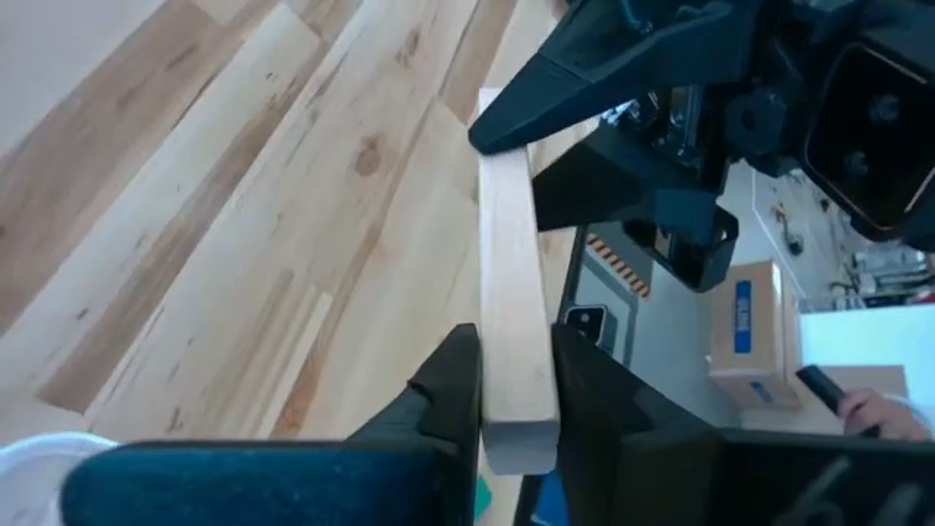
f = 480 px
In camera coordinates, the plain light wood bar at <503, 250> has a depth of 11.4 centimeters.
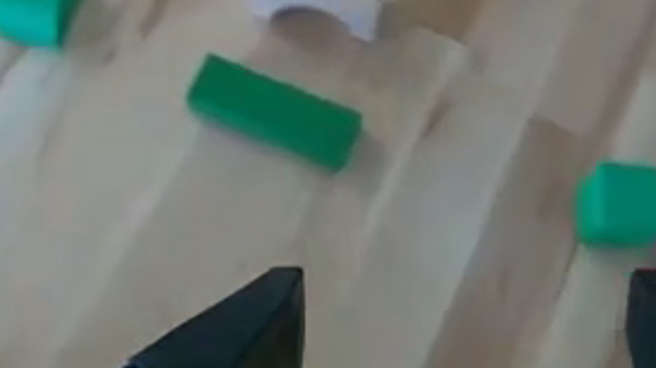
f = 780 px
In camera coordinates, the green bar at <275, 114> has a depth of 34.8 centimeters.
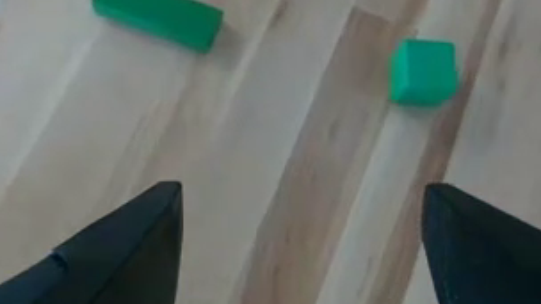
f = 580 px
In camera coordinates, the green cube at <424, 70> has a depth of 32.7 centimeters.
